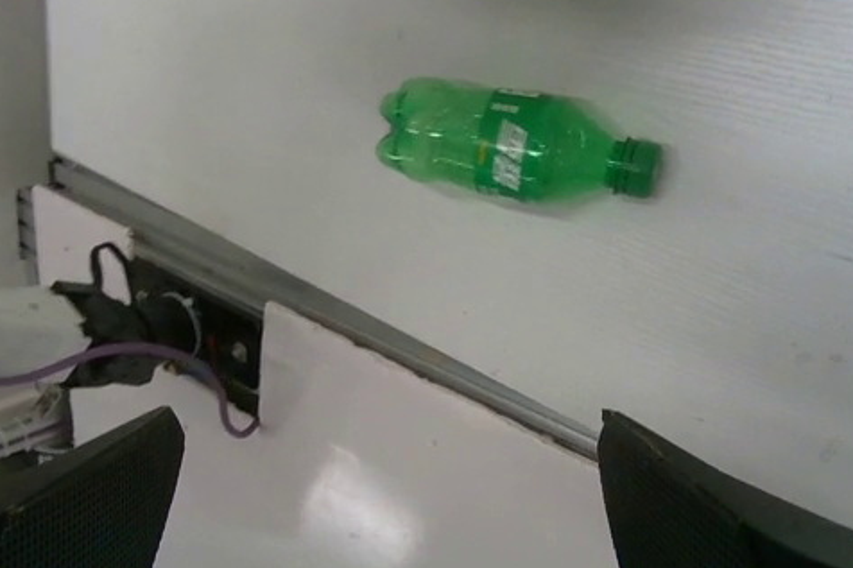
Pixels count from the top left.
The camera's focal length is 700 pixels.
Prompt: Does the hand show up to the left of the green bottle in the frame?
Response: yes

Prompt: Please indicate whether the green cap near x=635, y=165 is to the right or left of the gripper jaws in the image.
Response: right

